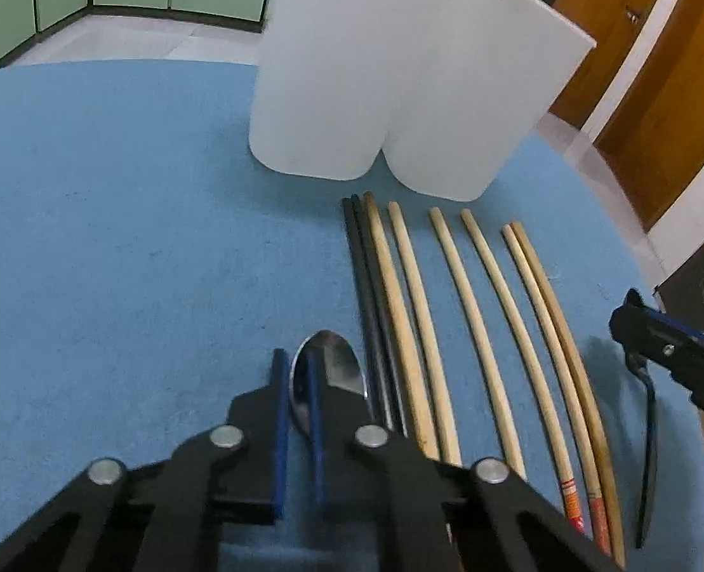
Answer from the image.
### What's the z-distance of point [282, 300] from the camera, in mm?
147 millimetres

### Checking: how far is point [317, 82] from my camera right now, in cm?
14.2 centimetres

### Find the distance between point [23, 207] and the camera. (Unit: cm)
12.5 centimetres

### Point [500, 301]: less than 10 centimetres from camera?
Nope

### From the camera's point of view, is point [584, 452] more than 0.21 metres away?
Nope

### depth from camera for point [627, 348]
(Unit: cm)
15.3 centimetres

